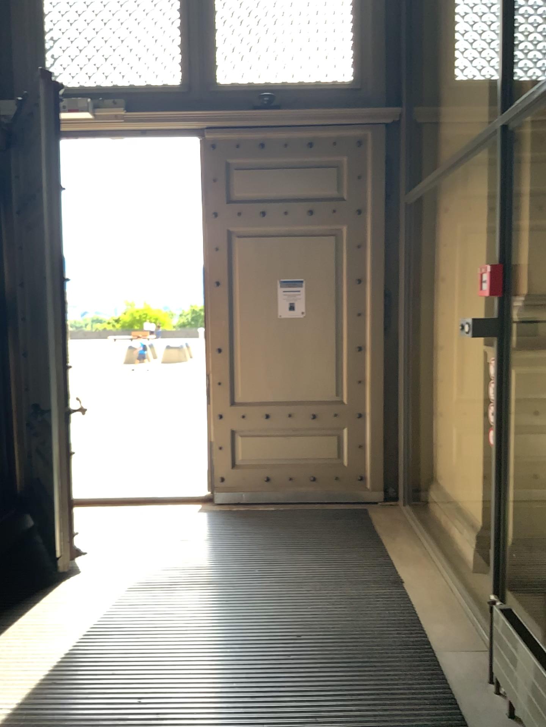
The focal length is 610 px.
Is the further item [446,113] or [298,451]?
[298,451]

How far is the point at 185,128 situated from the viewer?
15.0ft

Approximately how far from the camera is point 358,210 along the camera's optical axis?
4668mm

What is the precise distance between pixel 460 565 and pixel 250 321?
7.48 feet

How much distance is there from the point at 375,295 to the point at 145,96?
2.28 metres

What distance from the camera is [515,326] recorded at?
10.4ft

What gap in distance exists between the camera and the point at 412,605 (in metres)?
3.15

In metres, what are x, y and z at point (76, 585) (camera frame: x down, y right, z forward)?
(1.29, -1.10, 3.44)

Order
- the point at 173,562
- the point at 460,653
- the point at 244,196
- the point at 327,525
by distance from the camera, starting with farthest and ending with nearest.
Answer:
the point at 244,196
the point at 327,525
the point at 173,562
the point at 460,653

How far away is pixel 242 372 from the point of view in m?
4.78

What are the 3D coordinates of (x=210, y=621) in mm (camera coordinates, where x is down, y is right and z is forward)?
(1312, -302, 3002)

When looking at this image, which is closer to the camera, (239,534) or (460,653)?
(460,653)

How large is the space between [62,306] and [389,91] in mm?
2841

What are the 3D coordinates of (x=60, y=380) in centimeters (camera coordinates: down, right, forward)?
(15, -124, 357)

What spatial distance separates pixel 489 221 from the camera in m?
2.89

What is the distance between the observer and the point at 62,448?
3.55 m

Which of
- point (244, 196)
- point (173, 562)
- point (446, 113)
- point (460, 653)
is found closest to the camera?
point (460, 653)

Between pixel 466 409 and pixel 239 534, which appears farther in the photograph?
pixel 239 534

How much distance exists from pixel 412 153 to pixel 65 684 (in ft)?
13.2

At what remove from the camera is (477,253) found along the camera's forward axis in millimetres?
3666

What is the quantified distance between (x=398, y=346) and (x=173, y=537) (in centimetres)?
214

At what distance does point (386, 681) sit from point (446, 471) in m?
1.90

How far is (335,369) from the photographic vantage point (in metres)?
4.77
